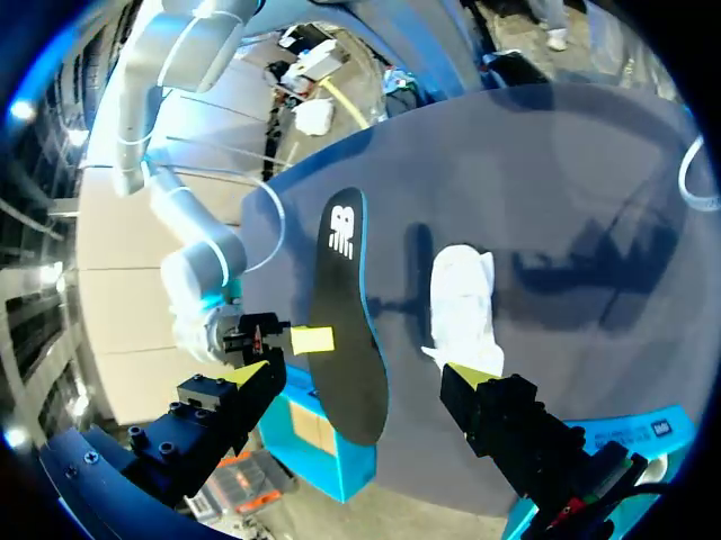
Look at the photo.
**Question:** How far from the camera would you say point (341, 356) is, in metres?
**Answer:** 0.210 metres.

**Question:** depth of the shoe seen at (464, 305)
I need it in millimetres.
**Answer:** 308 millimetres.

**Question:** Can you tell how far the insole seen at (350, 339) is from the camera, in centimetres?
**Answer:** 20.6 centimetres.

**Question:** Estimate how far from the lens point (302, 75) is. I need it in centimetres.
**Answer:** 166.7 centimetres.

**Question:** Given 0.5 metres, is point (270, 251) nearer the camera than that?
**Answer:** Nope.

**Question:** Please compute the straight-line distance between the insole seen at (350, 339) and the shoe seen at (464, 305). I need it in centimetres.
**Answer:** 18.6 centimetres.

